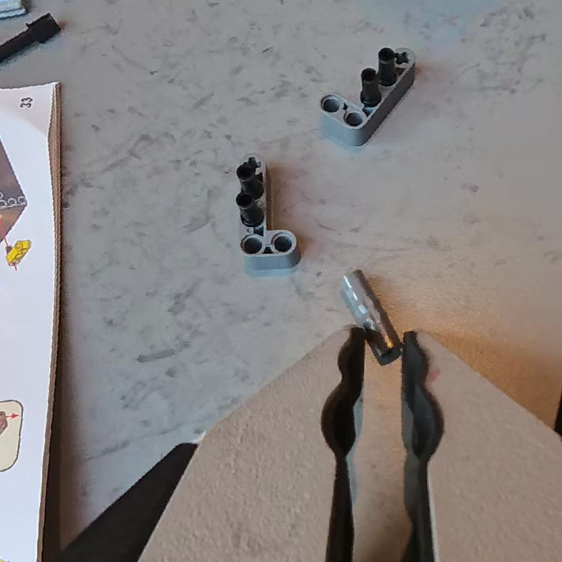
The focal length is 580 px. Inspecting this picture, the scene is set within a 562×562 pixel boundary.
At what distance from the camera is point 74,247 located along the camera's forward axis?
0.591 ft

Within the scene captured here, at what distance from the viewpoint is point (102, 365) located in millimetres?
163

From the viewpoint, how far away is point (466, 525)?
0.236 feet

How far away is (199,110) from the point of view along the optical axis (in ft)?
0.632

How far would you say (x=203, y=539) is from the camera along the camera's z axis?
7.6cm

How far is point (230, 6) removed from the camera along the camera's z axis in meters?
0.207

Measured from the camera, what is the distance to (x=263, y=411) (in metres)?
0.102

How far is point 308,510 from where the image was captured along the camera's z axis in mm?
79

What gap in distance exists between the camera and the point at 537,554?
0.066 meters
